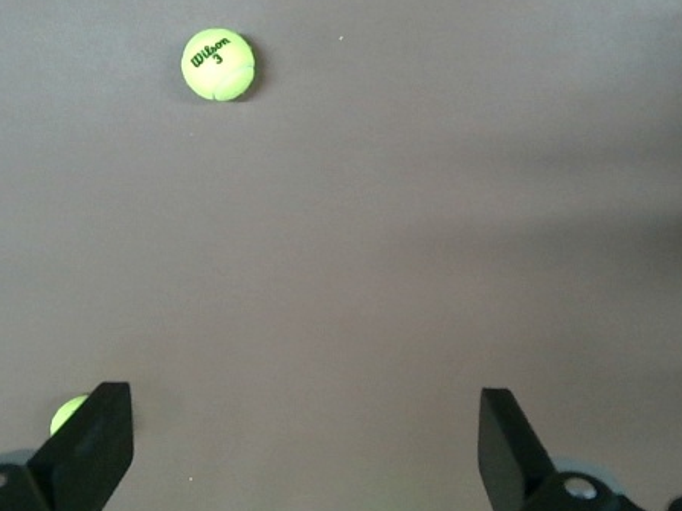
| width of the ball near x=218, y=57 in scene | 6.7 centimetres |
